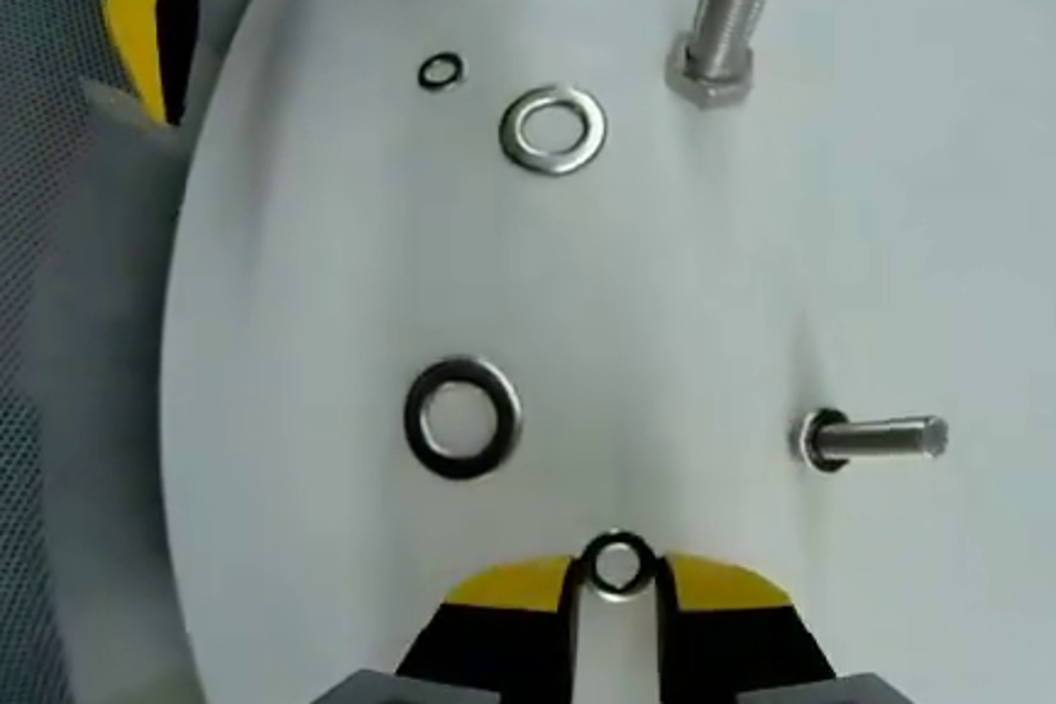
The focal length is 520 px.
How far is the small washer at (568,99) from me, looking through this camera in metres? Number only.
0.168
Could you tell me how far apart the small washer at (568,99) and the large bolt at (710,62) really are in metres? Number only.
0.050
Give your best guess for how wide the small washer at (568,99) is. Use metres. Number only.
0.036
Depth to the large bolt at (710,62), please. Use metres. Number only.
0.154
